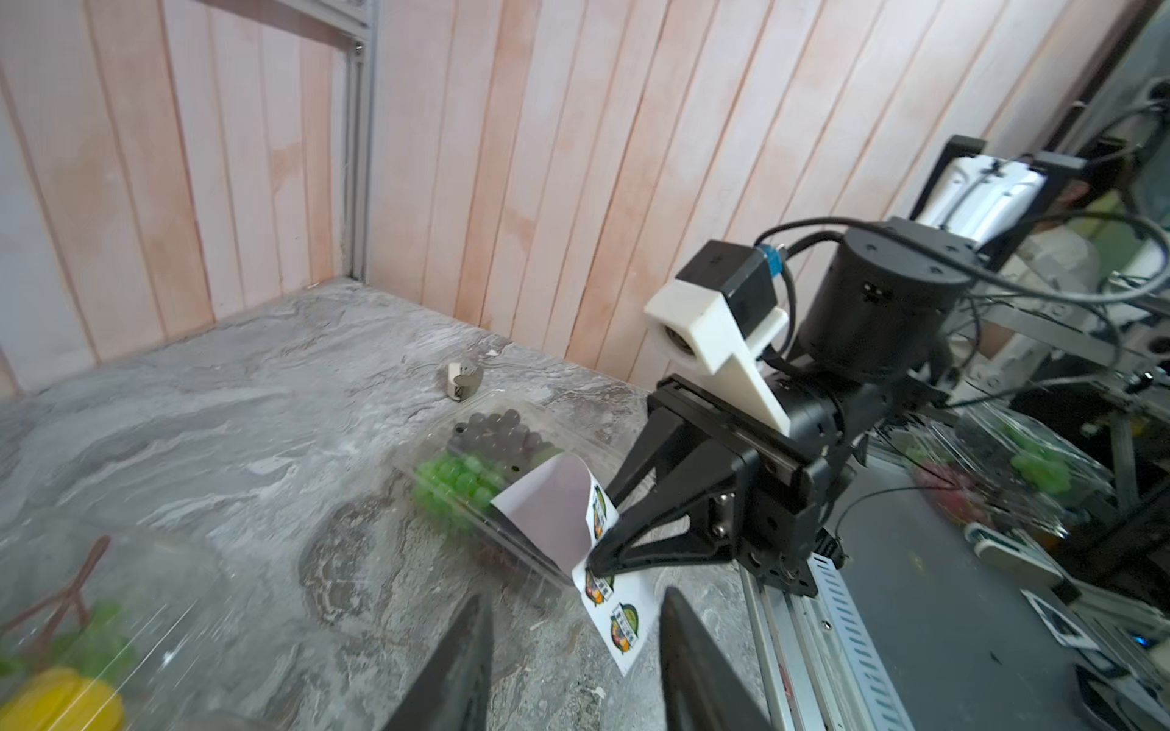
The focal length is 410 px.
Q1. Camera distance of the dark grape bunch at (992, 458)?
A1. Approximately 24.6 inches.

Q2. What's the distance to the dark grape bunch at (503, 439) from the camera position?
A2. Approximately 15.4 inches.

